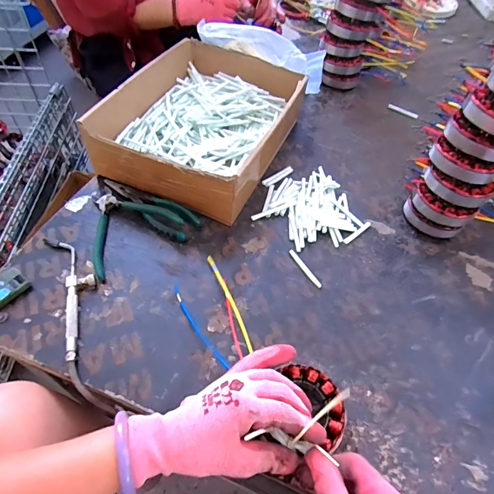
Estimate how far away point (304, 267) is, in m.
0.48
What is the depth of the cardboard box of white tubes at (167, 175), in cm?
59.3
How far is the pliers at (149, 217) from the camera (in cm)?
48.1
